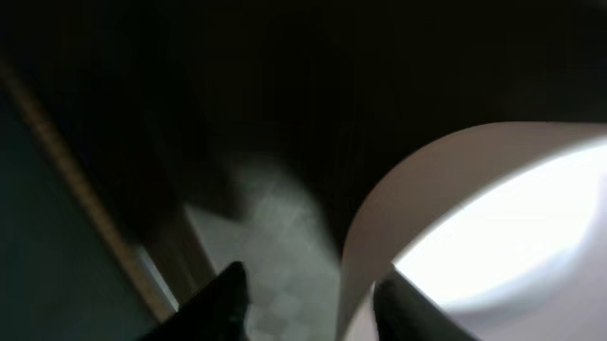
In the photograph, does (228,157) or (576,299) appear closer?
(228,157)

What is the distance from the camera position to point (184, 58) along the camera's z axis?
86 mm

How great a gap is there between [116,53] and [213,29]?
2.8 centimetres

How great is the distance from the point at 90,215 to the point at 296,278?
0.248ft

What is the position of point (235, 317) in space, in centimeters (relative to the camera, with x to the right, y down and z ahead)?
(-1.8, 3.8, 8.0)

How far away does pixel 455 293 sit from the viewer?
0.399 ft

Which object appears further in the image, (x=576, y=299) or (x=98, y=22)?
(x=576, y=299)

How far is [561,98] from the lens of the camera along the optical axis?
0.097 meters

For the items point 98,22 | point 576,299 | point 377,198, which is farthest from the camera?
point 576,299

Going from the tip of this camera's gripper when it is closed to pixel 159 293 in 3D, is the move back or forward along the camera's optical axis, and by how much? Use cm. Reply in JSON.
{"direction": "forward", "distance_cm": 2.2}

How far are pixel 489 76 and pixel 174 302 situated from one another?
13.6 cm

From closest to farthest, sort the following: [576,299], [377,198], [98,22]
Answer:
[98,22] → [377,198] → [576,299]

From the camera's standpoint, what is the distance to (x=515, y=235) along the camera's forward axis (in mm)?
113

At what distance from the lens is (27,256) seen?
10.5cm

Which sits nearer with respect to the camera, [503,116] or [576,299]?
[503,116]

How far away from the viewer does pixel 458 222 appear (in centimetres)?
10.9

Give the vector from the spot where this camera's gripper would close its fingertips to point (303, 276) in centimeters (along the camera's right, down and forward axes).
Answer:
(0.0, 0.7, 2.4)

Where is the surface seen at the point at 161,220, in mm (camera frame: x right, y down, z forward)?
(-49, 17, 105)

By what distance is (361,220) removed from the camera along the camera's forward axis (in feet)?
0.350

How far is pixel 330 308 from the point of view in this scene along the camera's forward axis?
12.7 centimetres

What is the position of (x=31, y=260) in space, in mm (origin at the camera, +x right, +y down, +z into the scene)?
(-95, 31, 106)

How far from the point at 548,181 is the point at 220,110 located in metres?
0.112

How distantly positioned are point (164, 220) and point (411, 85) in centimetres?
9.1

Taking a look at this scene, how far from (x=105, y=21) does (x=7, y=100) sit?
0.037m

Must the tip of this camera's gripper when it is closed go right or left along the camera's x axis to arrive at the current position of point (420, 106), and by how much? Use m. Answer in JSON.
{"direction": "right", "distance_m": 0.036}

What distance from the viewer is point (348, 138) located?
0.324 ft

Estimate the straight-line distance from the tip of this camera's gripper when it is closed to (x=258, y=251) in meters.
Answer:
0.024
